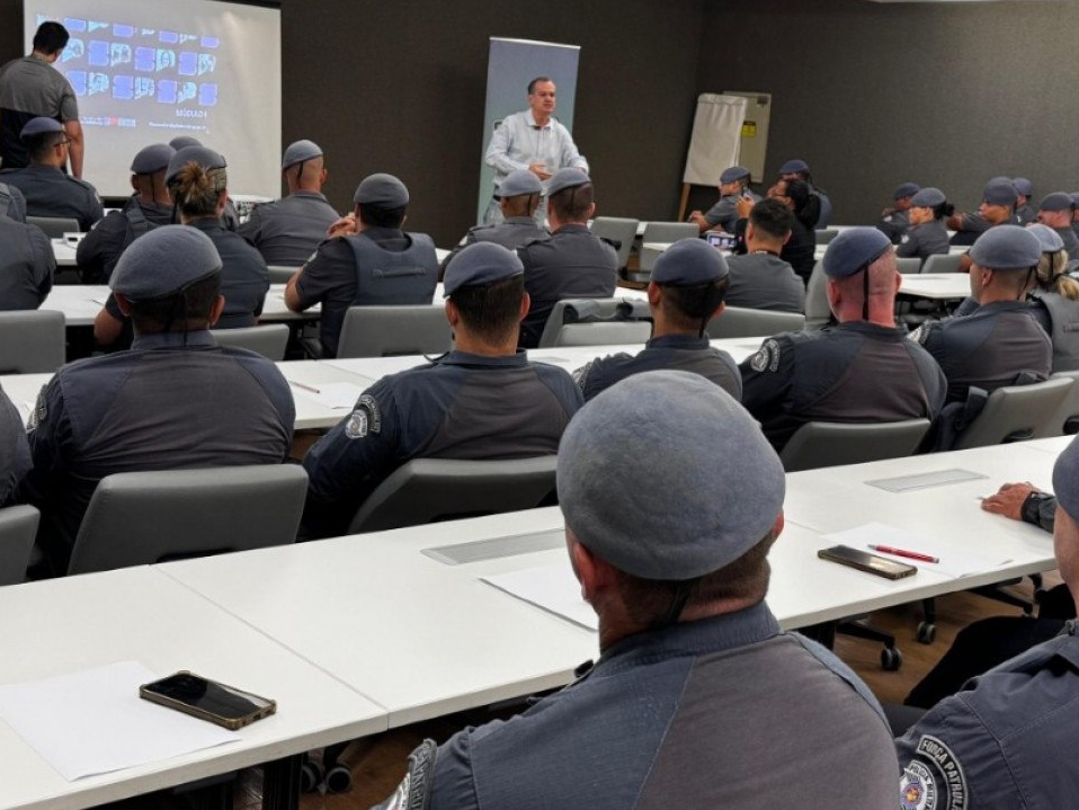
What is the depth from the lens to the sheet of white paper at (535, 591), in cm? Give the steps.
Edges: (484, 577), (596, 629)
Physical span across the line of sight ≈ 22.3 cm
Apparent span = sqrt((596 - 484)^2 + (629 - 577)^2) = 123 px
Focal length ≈ 1400 px
Depth = focal length * physical span / apparent span = 1400 * 22.3 / 123 = 253.8 cm
